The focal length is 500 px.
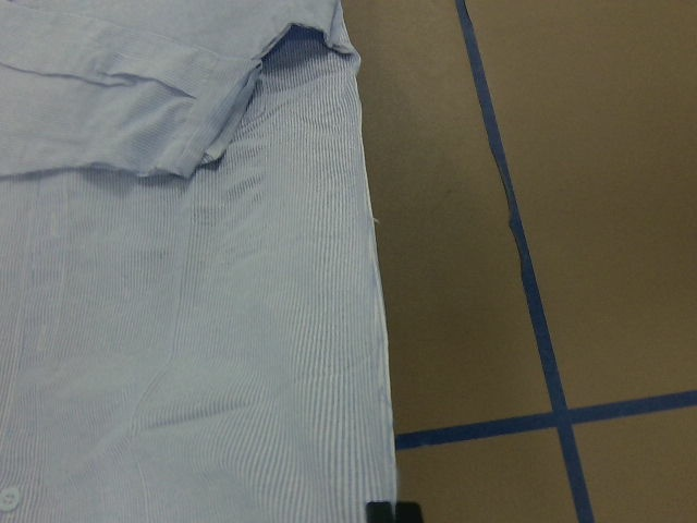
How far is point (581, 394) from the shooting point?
13.25 inches

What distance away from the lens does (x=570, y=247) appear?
0.37m

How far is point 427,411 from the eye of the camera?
343 millimetres

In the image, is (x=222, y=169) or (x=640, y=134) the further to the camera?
(x=640, y=134)

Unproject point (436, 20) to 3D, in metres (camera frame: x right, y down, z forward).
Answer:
(0.074, -0.206, 0.432)

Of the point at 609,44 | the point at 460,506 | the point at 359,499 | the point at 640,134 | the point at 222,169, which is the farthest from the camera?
the point at 609,44

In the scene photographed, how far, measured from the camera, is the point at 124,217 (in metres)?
0.36

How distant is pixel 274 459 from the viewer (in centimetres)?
24.7

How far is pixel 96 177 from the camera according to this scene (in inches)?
14.61

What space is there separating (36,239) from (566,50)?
43.8 cm

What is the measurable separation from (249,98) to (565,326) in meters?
0.28

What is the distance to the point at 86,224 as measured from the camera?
14.25 inches

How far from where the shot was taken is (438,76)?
416 millimetres

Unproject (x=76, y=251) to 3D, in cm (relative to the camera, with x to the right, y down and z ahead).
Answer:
(-19.4, -0.6, 35.7)

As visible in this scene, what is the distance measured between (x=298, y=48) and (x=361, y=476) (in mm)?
305

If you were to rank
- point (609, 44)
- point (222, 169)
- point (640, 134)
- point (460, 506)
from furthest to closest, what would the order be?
1. point (609, 44)
2. point (640, 134)
3. point (222, 169)
4. point (460, 506)

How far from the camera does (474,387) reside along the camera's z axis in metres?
0.34

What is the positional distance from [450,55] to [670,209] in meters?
0.21

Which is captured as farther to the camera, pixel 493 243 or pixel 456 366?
pixel 493 243

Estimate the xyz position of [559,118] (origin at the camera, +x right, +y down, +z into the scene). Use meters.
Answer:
(0.165, -0.112, 0.397)

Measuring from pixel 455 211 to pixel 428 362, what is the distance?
0.377 ft

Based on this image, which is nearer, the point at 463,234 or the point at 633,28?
the point at 463,234

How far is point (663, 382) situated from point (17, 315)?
44.2 centimetres
